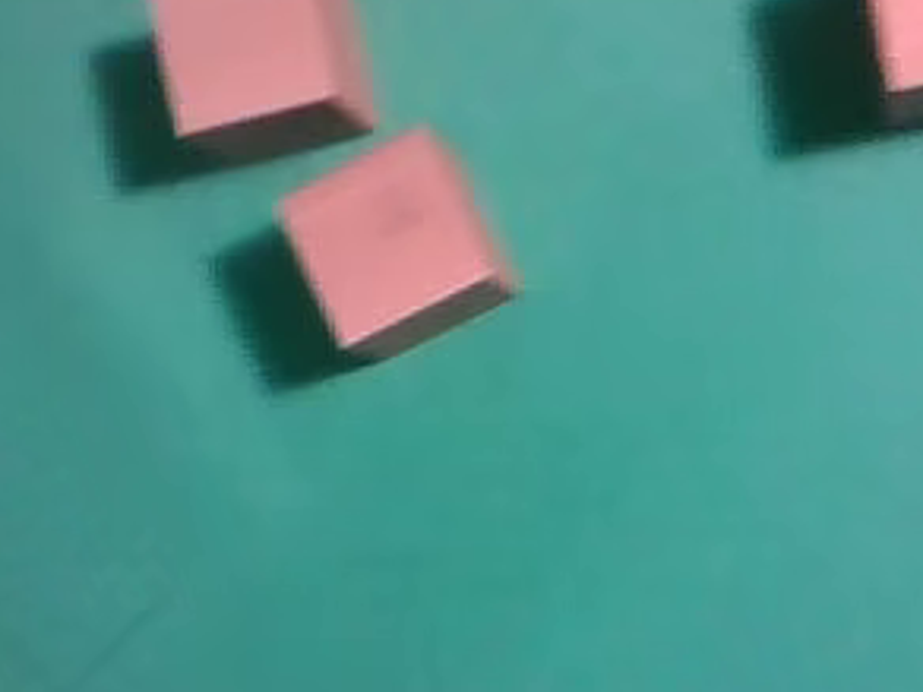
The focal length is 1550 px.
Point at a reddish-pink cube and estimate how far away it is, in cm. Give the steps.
Location: (399, 257)
Edges: (352, 163), (437, 332)
Span in the image = sqrt((437 - 352)^2 + (332 - 163)^2) = 189 px
Physical span ≈ 3.4 cm
Depth = focal length * physical span / span in the image = 1550 * 3.4 / 189 = 27.9 cm
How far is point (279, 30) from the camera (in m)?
0.28
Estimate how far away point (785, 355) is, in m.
0.29
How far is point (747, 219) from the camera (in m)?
0.29
